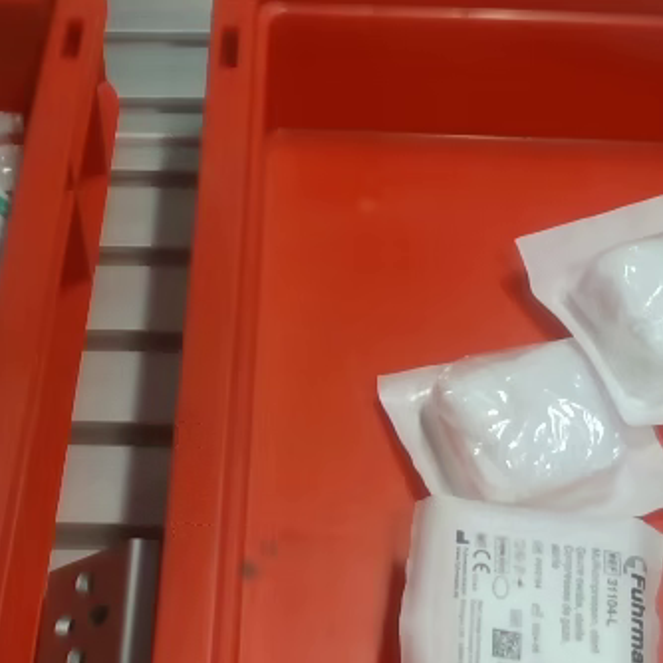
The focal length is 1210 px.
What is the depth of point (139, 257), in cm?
46.6
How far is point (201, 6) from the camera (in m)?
0.537
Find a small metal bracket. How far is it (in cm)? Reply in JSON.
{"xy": [102, 598], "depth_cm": 36.1}
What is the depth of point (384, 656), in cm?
38.0
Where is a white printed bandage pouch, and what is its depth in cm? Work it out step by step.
Location: (529, 624)
Opposite edges: (402, 613), (656, 643)
Apparent span = √((656 − 402)² + (643 − 613)²) = 256 px
Physical span ≈ 7.3 cm
Depth = focal length × physical span ÷ apparent span = 1210 × 7.3 ÷ 256 = 34.5 cm
